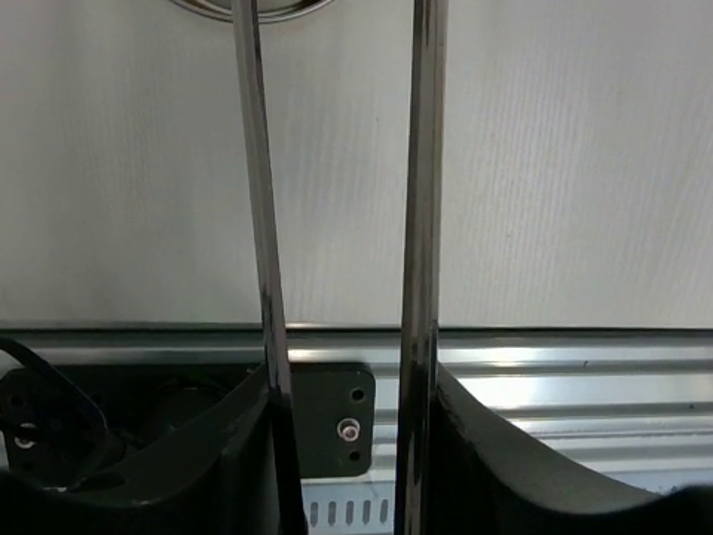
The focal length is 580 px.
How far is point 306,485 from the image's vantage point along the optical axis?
34.1 centimetres

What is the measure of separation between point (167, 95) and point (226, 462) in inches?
9.04

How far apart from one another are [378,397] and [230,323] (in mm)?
94

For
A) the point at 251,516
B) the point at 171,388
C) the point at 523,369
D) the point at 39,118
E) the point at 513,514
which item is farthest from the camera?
the point at 523,369

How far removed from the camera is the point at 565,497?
0.06 metres

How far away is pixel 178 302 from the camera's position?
0.991ft

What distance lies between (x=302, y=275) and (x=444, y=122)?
0.11 m

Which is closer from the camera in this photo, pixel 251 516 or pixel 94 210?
pixel 251 516

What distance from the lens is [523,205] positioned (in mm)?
312

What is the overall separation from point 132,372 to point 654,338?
0.992ft

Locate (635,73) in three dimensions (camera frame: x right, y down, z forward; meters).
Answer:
(0.141, -0.098, 0.300)

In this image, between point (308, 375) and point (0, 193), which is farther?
point (308, 375)

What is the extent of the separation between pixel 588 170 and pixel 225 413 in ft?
0.88

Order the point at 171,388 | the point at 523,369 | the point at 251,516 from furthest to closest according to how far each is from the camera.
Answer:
the point at 523,369 > the point at 171,388 > the point at 251,516

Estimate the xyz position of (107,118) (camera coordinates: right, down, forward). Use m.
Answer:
(-0.117, -0.070, 0.272)

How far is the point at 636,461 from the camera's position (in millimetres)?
372

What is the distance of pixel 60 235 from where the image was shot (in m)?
0.28

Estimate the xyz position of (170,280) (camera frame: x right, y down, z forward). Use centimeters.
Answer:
(-9.6, 0.7, 29.8)

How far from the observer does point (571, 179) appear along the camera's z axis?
0.31m

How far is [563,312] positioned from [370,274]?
0.12 metres

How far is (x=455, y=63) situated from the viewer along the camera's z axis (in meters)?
0.29

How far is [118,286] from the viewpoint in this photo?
0.968 feet
